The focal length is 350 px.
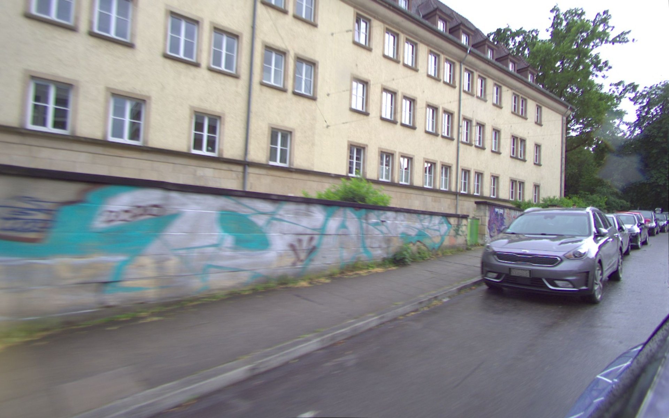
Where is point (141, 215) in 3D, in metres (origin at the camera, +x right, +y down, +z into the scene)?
(-2.34, 0.12, 4.30)

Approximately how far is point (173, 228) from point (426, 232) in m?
6.67

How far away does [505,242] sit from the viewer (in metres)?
6.25

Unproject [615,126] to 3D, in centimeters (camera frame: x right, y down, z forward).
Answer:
(3800, -999, 4602)

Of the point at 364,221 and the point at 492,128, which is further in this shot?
the point at 492,128

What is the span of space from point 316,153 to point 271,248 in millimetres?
13343

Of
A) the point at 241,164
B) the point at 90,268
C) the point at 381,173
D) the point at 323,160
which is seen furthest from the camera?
the point at 381,173

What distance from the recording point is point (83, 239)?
12.7ft

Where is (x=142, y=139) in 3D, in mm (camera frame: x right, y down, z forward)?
(-7560, -2541, 13969)

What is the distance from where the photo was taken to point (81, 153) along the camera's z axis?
41.6 ft

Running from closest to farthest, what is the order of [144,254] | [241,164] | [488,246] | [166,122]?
[144,254] → [488,246] → [166,122] → [241,164]

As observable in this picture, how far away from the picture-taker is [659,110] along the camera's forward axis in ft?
156

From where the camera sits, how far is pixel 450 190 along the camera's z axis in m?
24.9

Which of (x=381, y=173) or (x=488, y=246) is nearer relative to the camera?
(x=488, y=246)

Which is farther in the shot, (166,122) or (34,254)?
(166,122)

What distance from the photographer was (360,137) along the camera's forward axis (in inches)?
802

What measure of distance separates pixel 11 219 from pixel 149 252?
4.44 ft

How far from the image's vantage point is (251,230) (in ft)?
17.8

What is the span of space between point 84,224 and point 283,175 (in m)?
13.6

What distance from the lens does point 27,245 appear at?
11.6ft

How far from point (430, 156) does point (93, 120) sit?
760 inches

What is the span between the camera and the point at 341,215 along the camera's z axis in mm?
6897

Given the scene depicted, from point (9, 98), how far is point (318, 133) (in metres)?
12.4
